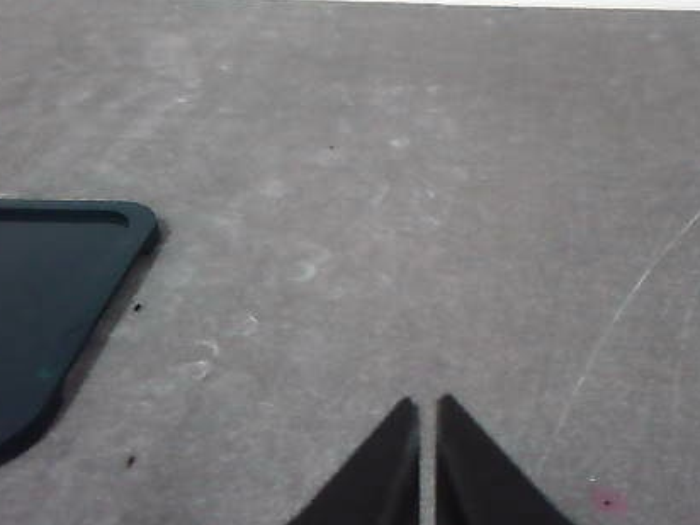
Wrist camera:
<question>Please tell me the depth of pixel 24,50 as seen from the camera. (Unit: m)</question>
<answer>0.590 meters</answer>
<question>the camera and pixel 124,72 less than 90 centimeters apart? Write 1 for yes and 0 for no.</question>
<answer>1</answer>
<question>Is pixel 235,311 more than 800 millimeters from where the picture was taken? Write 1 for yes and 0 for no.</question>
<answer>0</answer>
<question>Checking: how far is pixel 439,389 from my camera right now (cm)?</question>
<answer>28.8 centimeters</answer>
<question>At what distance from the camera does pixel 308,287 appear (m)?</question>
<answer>0.343 meters</answer>
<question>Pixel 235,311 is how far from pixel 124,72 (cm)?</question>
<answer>28.9 centimeters</answer>
